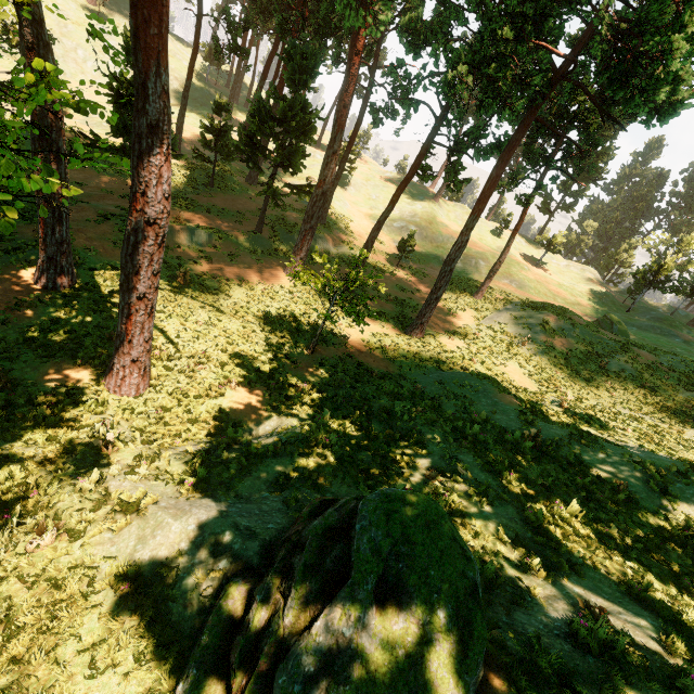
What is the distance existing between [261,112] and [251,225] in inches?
301

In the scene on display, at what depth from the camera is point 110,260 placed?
53.9 ft

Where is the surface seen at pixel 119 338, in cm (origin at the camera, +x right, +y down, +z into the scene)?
(-662, -24, 1012)

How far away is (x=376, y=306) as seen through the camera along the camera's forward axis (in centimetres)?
2422

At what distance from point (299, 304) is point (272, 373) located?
23.0 feet

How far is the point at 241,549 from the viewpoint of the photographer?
559 cm

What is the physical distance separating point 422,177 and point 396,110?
6121 mm

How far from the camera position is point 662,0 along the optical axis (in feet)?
46.7

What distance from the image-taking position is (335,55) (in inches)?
1021

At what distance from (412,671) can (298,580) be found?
1.65m

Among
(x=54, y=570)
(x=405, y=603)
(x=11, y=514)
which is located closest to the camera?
(x=405, y=603)

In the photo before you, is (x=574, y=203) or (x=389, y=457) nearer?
(x=389, y=457)

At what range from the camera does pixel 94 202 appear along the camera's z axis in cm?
2062

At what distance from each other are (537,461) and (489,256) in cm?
3654

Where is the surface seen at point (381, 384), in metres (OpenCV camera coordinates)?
(1.43, 1.57, 14.52)

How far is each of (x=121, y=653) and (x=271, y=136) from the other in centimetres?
2354

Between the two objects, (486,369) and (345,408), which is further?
(486,369)

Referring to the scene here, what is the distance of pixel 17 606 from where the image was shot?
5.00 meters

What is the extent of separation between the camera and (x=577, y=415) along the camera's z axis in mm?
15523

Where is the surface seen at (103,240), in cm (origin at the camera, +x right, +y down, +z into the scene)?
(-1212, -532, 1728)

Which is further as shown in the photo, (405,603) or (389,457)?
(389,457)

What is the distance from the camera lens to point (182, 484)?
25.7 ft

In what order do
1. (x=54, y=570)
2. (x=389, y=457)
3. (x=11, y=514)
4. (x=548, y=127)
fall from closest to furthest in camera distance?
(x=54, y=570), (x=11, y=514), (x=389, y=457), (x=548, y=127)
